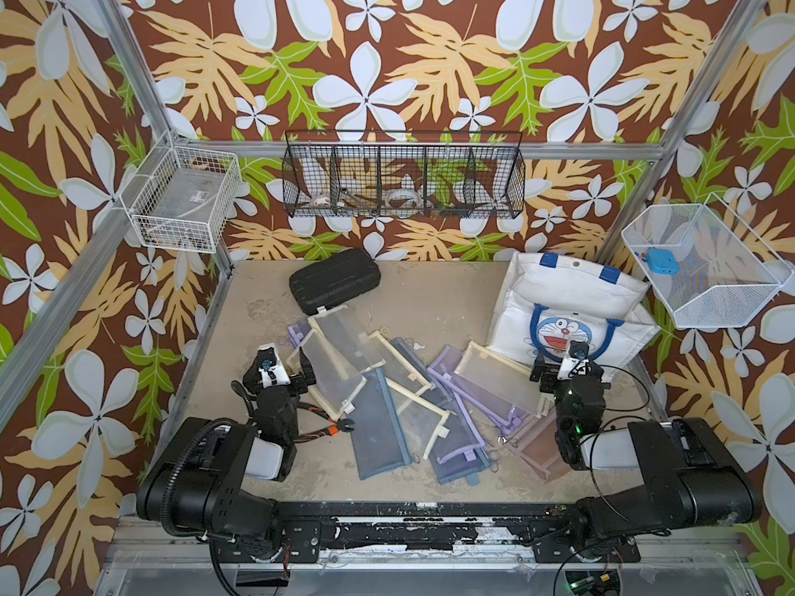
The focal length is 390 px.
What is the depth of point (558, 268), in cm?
95.2
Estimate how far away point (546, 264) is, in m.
0.945
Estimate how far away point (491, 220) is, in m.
1.138
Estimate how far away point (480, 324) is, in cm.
109.4
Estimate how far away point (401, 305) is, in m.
1.140
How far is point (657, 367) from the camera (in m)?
1.009
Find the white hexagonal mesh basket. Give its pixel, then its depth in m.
(707, 271), 0.835 m
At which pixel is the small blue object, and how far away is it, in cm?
(661, 261), 87.3 cm
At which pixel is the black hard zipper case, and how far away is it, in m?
(354, 274), 1.128 m
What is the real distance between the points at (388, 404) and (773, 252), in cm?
77.9
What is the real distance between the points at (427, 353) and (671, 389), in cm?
60.6
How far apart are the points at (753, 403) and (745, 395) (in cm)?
2.2
